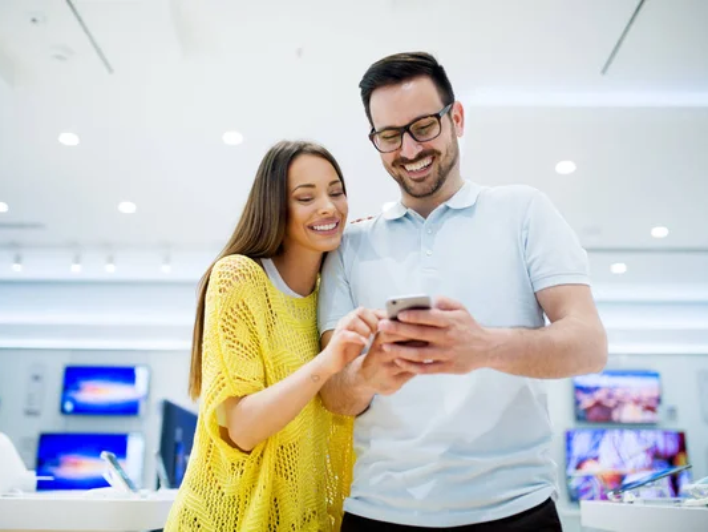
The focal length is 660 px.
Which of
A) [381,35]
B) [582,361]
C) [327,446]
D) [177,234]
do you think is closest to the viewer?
[582,361]

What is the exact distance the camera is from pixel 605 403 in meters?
8.95

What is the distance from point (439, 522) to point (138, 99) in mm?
4202

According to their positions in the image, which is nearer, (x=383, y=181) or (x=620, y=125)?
(x=620, y=125)

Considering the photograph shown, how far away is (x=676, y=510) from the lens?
2166 mm

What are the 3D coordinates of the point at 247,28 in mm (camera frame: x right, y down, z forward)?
(-651, -1451, 4006)

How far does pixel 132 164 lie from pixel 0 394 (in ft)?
17.4

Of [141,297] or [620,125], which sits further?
[141,297]

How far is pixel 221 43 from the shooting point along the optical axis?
4141mm

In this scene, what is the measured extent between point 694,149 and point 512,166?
1.41m

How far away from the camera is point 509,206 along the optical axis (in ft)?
4.99

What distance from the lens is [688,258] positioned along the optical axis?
7830 millimetres

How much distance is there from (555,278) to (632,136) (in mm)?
4196

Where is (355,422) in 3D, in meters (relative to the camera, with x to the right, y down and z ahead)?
(0.00, 0.36, 1.51)

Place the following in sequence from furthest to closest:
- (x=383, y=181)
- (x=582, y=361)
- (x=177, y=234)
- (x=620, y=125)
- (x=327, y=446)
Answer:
(x=177, y=234) → (x=383, y=181) → (x=620, y=125) → (x=327, y=446) → (x=582, y=361)

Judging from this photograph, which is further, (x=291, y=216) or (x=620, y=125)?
(x=620, y=125)

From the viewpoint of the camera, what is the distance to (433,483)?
1.30 metres

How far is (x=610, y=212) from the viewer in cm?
652

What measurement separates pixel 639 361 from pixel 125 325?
722 cm

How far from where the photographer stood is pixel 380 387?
1.27 meters

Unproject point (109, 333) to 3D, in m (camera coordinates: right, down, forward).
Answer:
(-3.45, 0.95, 9.21)

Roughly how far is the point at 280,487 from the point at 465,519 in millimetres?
415

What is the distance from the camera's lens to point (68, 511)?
232cm
